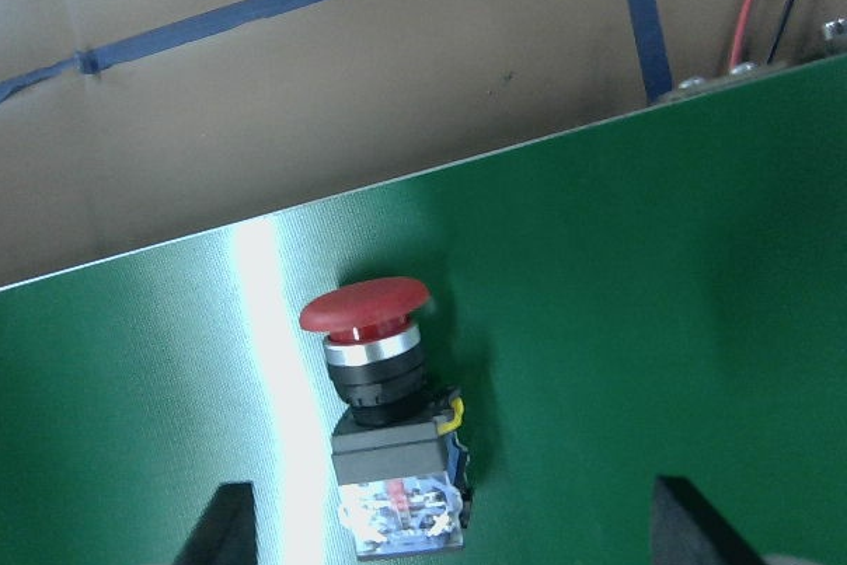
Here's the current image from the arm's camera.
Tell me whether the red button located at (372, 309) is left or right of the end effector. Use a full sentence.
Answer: Horizontally, the red button located at (372, 309) is offset from the gripper to the left.
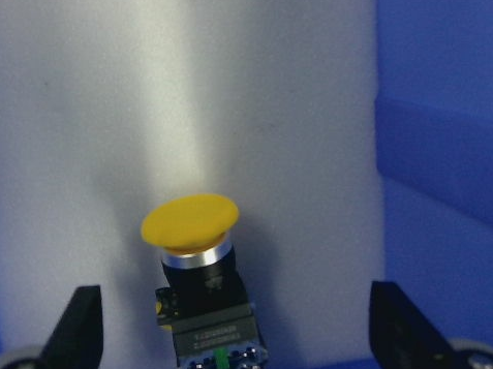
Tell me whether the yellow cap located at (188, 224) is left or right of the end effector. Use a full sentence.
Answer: Horizontally, the yellow cap located at (188, 224) is offset from the gripper to the left.
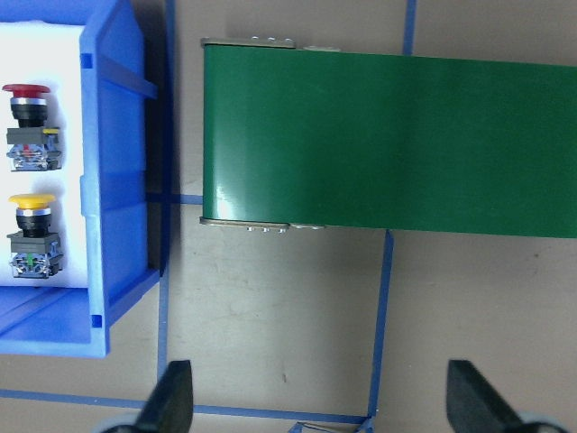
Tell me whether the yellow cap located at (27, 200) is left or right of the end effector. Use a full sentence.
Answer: Horizontally, the yellow cap located at (27, 200) is offset from the gripper to the left.
